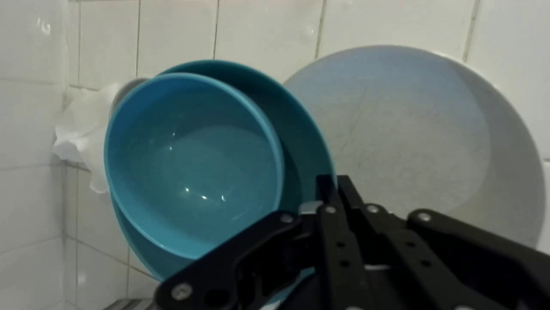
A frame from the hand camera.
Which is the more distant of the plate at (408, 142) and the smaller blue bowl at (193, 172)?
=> plate
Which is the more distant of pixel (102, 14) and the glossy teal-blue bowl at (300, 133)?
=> pixel (102, 14)
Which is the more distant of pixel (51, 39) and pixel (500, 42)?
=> pixel (51, 39)
